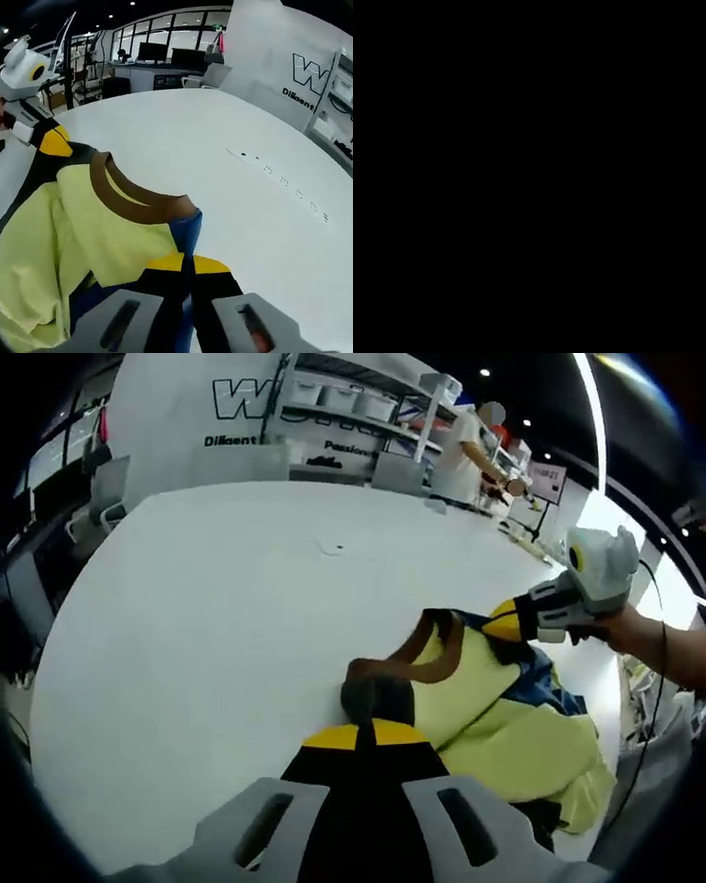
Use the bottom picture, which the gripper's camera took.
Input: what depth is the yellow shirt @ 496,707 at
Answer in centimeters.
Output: 15.7 centimeters.
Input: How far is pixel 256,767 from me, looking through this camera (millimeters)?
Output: 117 millimeters.
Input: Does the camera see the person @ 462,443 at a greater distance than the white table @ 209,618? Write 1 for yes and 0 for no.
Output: 1
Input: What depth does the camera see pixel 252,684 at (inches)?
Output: 6.4 inches.
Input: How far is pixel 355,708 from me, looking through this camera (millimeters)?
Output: 130 millimeters.
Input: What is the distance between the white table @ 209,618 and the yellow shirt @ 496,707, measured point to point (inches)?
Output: 10.8 inches.
